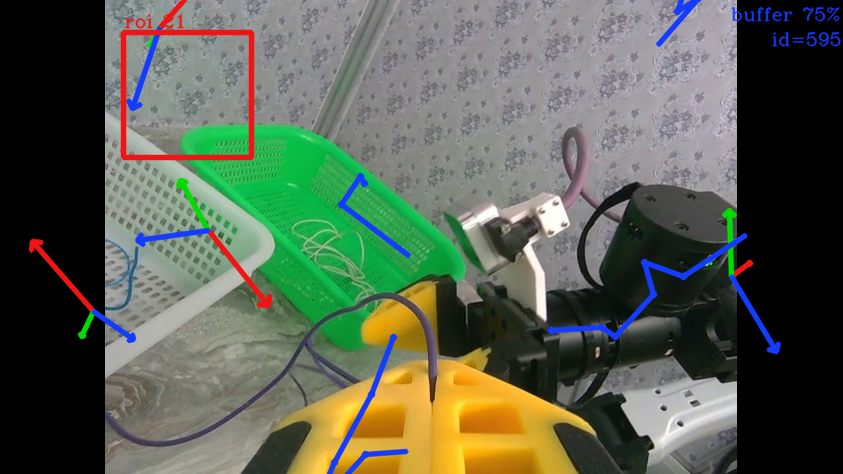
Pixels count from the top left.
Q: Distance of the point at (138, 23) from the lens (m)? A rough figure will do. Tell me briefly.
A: I'd say 0.53 meters.
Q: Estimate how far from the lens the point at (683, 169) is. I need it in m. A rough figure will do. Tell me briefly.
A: Depth: 0.61 meters.
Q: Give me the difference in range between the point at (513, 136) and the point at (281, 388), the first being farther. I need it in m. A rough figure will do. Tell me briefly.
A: Estimated 0.34 meters.
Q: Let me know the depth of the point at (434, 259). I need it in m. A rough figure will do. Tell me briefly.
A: Estimated at 0.61 meters.
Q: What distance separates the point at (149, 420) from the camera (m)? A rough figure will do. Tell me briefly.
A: Maybe 0.31 meters.
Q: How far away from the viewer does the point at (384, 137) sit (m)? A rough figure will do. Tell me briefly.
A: Its depth is about 0.87 meters.
